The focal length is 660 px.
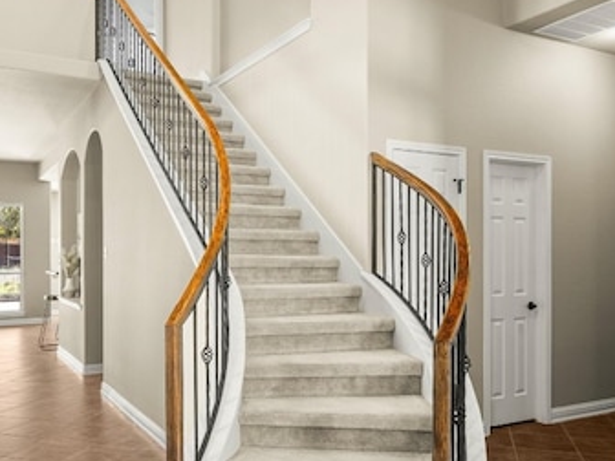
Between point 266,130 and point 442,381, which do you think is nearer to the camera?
point 442,381

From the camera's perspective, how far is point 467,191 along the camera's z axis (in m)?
5.18

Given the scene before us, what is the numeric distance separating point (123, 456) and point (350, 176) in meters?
2.54

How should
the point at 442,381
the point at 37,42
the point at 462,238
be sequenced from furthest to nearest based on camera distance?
the point at 37,42, the point at 462,238, the point at 442,381

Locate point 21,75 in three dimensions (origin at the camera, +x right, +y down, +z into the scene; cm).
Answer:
(-285, -153, 657)

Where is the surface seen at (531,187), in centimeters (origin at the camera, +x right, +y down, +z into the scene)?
(185, -35, 561)

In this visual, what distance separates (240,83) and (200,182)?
1937mm

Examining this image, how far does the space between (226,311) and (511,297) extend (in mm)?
2877

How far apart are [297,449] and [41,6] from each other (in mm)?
5391

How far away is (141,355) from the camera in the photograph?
523 centimetres

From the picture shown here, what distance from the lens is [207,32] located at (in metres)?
7.39

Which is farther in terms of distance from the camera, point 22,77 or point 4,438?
point 22,77

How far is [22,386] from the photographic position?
6710 mm

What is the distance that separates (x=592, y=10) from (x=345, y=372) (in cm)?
342

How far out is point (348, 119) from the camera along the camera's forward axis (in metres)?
4.87

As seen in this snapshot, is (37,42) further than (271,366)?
Yes

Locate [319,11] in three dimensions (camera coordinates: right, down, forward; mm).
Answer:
(85, -1683, 5264)

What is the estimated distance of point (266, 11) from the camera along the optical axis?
6402 mm

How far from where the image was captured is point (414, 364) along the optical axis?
12.5 feet

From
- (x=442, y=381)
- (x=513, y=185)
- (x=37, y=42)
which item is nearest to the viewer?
(x=442, y=381)

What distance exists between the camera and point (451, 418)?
8.15ft

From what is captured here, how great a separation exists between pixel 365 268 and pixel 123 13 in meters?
3.59

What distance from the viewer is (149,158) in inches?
204
